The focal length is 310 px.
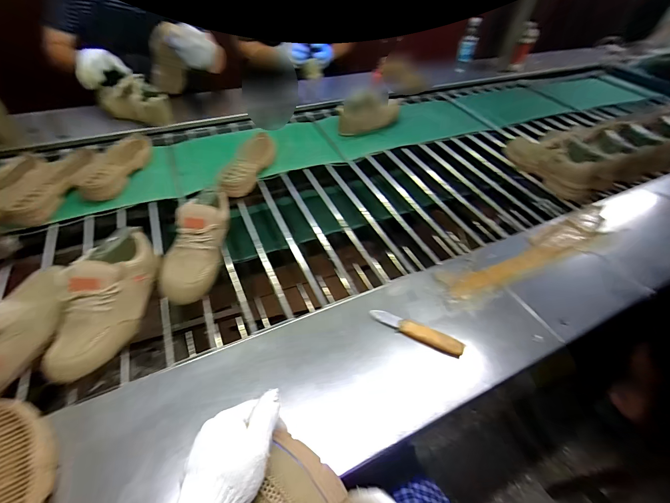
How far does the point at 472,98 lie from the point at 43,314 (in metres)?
1.515

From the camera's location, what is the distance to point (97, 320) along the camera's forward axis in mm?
493

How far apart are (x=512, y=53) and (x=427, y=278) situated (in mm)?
1418

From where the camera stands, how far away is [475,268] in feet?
2.101

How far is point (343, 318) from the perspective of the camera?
529mm

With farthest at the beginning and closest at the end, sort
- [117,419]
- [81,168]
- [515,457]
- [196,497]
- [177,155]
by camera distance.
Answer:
[515,457], [177,155], [81,168], [117,419], [196,497]

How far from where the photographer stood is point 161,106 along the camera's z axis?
3.139 feet

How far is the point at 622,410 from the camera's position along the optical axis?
0.960m

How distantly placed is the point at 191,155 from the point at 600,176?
3.827ft

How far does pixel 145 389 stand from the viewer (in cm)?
45.7

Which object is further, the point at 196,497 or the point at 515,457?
the point at 515,457

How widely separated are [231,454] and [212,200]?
497 millimetres

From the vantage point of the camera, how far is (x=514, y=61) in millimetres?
1445

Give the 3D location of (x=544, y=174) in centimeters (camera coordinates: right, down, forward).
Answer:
(59.3, -21.9, 88.0)

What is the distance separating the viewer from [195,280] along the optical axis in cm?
56.3

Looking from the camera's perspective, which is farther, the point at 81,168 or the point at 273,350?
the point at 81,168

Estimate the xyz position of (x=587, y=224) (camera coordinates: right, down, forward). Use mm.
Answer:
(613, -65, 755)

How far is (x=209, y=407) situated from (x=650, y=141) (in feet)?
4.064

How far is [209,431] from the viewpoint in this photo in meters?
0.325

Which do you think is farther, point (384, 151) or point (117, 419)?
point (384, 151)

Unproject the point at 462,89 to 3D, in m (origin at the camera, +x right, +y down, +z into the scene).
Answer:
(0.566, -0.716, 1.375)

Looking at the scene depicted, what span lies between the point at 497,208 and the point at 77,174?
1099 mm

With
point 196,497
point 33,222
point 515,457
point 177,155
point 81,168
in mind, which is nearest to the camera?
point 196,497
